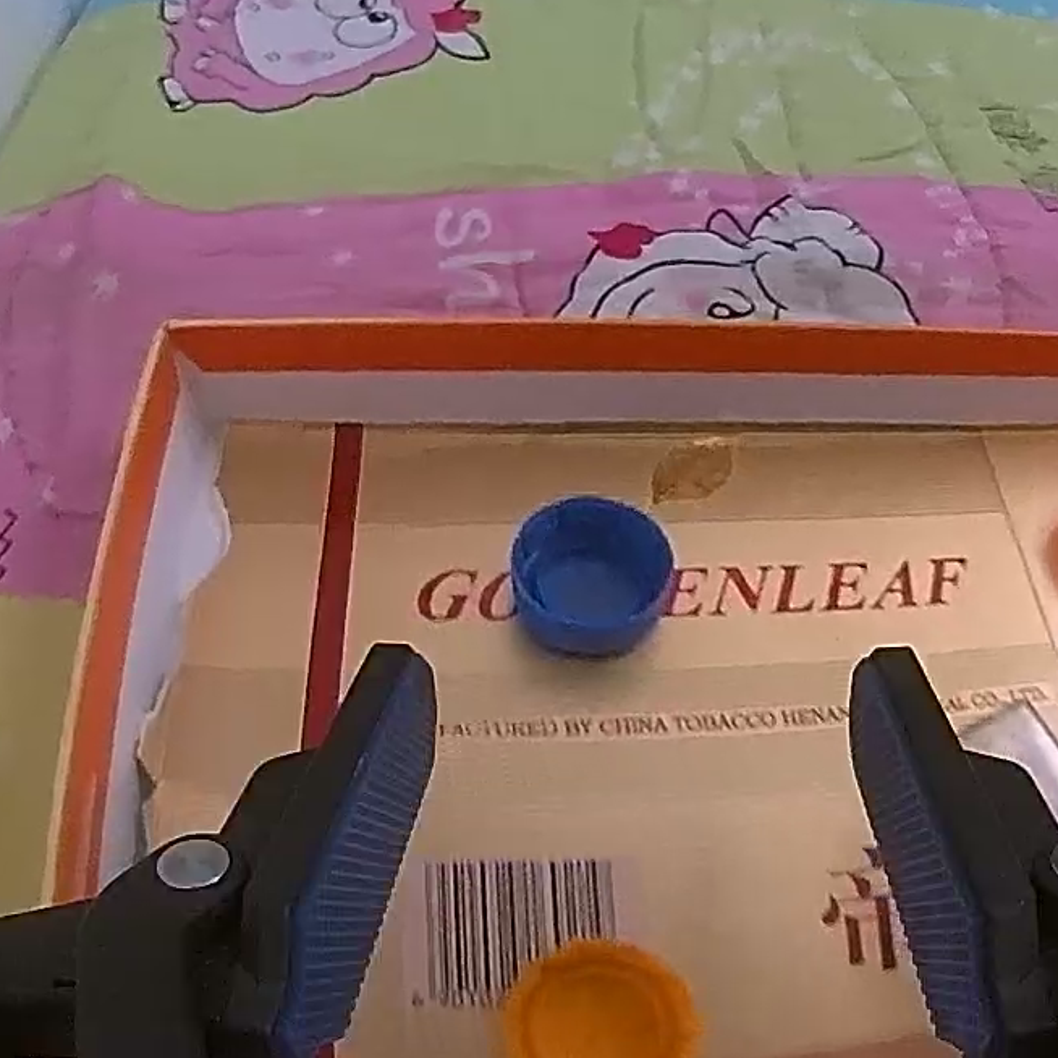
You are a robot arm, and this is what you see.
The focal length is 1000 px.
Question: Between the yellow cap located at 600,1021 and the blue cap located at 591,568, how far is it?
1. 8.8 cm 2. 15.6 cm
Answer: 1

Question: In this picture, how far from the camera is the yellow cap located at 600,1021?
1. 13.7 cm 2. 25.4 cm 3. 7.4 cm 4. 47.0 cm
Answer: 1

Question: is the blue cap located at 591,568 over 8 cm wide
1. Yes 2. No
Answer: 2

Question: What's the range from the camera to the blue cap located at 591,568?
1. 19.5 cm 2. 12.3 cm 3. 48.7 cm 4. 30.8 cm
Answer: 1

